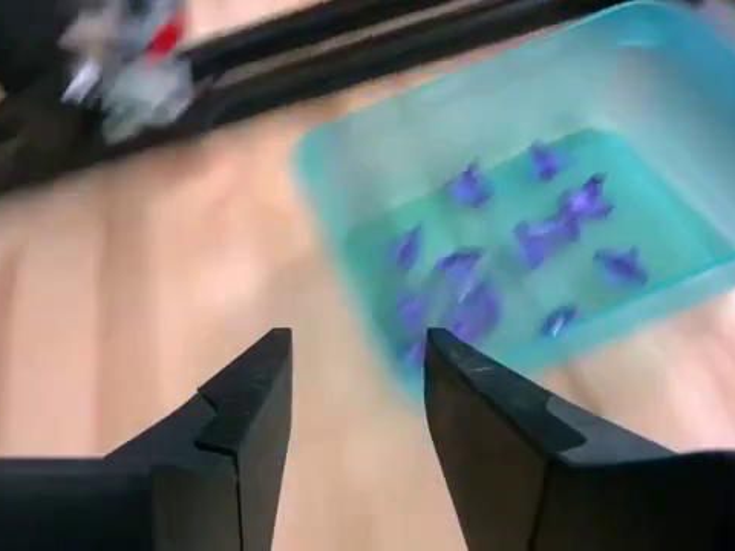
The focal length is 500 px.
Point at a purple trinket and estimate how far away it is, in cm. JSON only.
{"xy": [623, 270], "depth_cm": 23.1}
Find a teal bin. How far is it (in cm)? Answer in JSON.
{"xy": [654, 112], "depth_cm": 25.3}
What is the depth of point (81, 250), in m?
0.30
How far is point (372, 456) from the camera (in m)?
0.21
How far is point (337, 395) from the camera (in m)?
0.23
